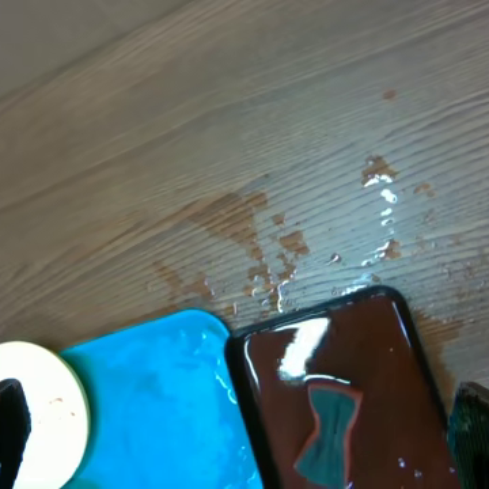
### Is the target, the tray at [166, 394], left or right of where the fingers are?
I'm going with left.

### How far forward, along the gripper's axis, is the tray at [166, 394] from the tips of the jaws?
About 31.5 cm.

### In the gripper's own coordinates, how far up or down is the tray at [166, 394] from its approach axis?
Move the gripper 29.8 cm down.

